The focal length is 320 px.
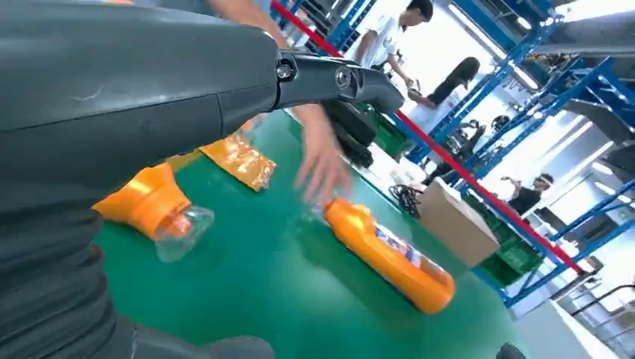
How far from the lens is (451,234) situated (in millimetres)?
881

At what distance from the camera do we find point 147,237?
12.11 inches

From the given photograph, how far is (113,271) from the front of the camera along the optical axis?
0.861 ft

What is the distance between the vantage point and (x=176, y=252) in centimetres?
30.6

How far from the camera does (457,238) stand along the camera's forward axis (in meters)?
0.88

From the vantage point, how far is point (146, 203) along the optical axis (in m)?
0.29
